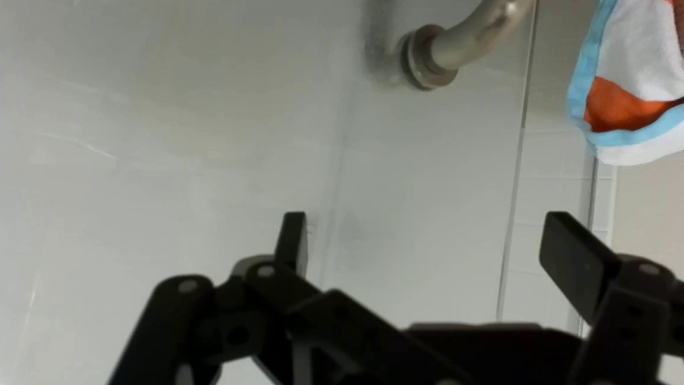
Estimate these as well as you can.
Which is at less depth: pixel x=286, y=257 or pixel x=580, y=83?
pixel x=286, y=257
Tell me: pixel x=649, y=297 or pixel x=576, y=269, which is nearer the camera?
pixel x=649, y=297
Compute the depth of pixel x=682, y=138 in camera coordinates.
~453 mm
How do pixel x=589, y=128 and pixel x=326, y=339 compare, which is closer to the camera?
pixel x=326, y=339
